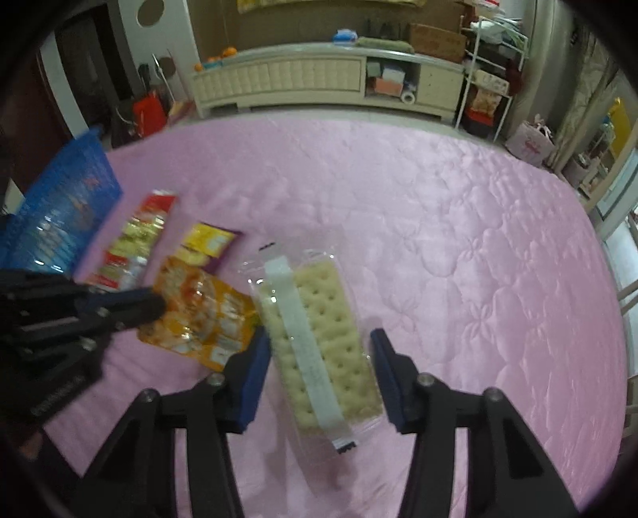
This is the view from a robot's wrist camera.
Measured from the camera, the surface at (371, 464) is 12.6 cm away.
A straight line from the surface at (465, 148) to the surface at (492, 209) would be 13.5 cm long.
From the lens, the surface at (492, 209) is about 23.3 cm away.
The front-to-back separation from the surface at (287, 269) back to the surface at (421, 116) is 106.0 cm.
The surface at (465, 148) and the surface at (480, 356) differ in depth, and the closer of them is the surface at (480, 356).
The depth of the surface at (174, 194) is 26.2 cm.
